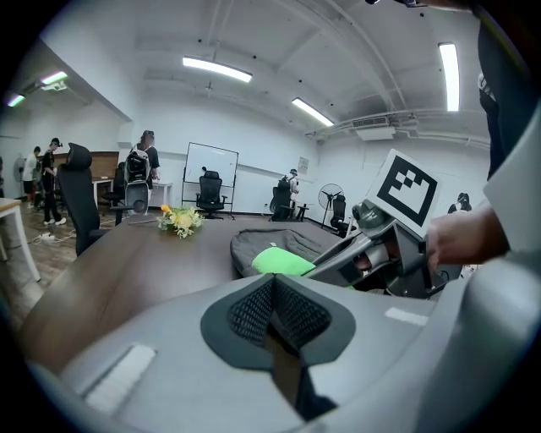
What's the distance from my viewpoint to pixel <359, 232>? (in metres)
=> 0.15m
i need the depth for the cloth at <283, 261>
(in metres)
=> 0.16m
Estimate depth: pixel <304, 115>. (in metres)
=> 3.08m
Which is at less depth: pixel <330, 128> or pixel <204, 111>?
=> pixel <204, 111>
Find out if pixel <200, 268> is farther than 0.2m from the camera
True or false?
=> true
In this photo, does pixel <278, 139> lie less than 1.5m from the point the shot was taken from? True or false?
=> false
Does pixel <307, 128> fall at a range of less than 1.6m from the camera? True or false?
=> false
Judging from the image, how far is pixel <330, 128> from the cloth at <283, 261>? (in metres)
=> 4.25m
